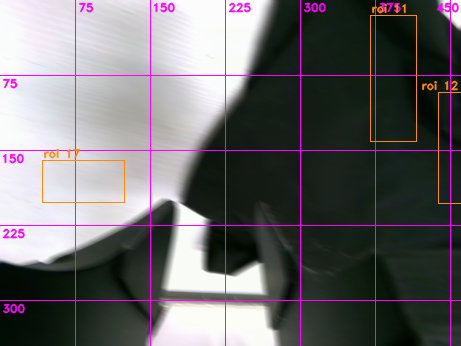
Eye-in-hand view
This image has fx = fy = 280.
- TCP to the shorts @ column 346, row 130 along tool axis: 103 millimetres
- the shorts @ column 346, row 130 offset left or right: 109 millimetres to the right
